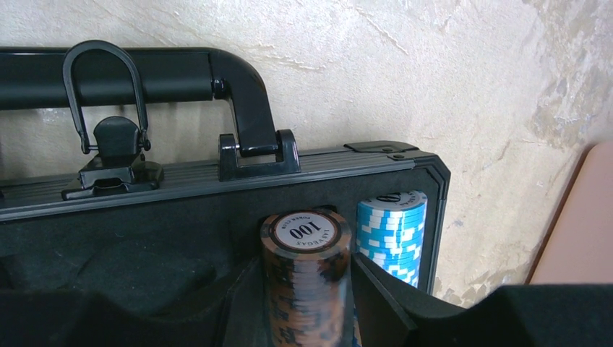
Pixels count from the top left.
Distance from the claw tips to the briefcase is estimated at 0.085m.
